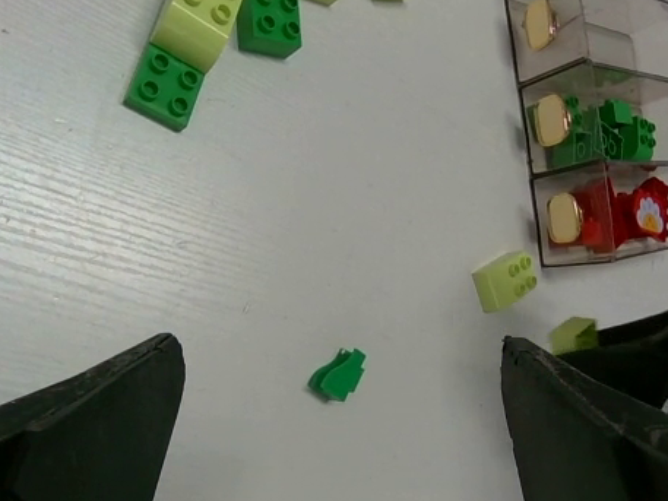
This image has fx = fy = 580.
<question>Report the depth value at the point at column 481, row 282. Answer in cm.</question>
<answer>42.9cm or so.</answer>
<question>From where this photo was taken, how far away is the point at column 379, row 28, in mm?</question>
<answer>I'd say 405mm.</answer>
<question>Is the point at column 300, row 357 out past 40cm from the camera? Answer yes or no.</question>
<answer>No.</answer>
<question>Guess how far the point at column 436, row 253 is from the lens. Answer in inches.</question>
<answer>16.2in from the camera.</answer>
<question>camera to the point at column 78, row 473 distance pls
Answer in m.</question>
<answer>0.096m, roughly.</answer>
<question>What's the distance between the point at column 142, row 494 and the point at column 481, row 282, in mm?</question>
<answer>Roughly 344mm in a straight line.</answer>
